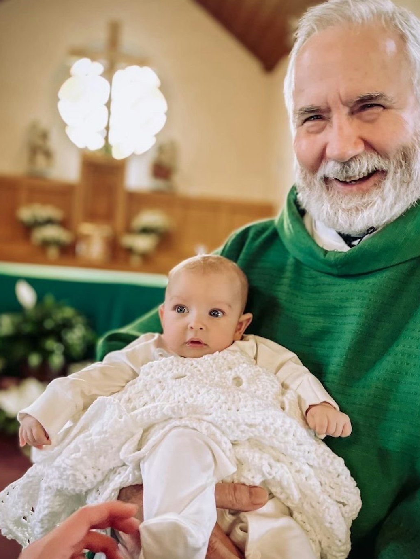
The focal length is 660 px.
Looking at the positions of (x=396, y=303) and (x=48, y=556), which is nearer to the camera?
(x=48, y=556)

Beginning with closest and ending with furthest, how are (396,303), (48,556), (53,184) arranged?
1. (48,556)
2. (396,303)
3. (53,184)

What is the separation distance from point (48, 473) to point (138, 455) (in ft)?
0.78

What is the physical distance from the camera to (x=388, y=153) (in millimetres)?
1499

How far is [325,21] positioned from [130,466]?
3.56 feet

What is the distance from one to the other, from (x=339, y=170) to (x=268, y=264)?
377mm

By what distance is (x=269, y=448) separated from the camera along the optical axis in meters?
1.31

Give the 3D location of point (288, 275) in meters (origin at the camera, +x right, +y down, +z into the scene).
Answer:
(0.21, -0.01, 1.74)

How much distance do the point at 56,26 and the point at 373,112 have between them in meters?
7.83

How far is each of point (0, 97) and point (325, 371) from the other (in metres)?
7.72

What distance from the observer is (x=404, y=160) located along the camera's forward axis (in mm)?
1507

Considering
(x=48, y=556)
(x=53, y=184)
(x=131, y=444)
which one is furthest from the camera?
(x=53, y=184)

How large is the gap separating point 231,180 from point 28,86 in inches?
111

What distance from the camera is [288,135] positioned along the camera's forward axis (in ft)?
25.1

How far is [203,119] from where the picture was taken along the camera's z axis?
8674 mm

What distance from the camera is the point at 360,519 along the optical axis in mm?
1386

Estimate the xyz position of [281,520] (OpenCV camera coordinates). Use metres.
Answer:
(0.14, 0.46, 1.25)

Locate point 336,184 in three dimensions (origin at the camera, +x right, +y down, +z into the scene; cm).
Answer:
(30, -23, 157)

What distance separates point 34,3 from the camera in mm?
8432

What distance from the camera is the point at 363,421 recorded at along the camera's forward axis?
1.43m

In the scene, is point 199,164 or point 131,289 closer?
point 131,289

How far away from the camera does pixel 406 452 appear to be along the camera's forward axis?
138 centimetres
